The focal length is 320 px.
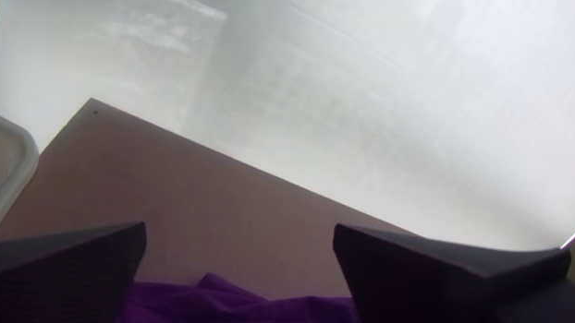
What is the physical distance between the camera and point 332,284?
1.303ft

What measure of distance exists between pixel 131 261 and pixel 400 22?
0.495 m

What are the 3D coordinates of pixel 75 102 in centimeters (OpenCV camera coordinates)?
(-42.4, -11.8, 53.3)

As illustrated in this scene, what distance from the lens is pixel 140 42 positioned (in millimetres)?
467

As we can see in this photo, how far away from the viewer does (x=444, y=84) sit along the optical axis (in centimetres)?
51.2

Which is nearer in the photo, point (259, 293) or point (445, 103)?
point (259, 293)

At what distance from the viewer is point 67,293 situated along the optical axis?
5.5 cm

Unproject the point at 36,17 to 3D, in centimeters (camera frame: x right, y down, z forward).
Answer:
(-46.1, -27.4, 41.5)

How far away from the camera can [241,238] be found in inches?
14.89

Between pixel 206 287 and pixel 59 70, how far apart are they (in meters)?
0.509

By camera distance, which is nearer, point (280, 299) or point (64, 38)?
point (280, 299)

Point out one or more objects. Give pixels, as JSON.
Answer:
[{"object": "white basket", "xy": [15, 162]}]

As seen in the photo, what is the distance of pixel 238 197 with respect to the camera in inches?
16.61

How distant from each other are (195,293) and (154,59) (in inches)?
15.41

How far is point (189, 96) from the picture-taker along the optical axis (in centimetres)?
53.3

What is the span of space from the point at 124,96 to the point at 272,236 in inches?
14.90

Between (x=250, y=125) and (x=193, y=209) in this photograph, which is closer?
(x=193, y=209)

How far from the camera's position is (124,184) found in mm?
343
